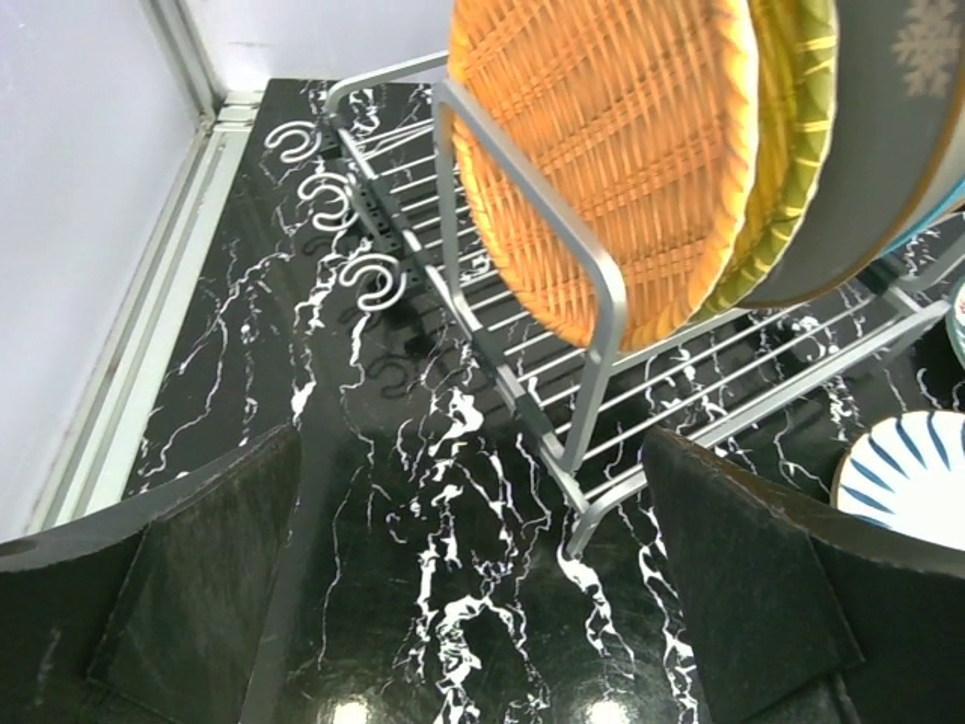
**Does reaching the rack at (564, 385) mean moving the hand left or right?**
Right.

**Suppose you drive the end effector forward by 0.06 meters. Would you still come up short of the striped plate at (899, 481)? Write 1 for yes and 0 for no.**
1

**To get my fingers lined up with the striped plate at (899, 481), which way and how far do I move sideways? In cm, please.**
30.0 centimeters right.

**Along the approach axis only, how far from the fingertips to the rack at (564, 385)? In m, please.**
Roughly 0.206 meters.

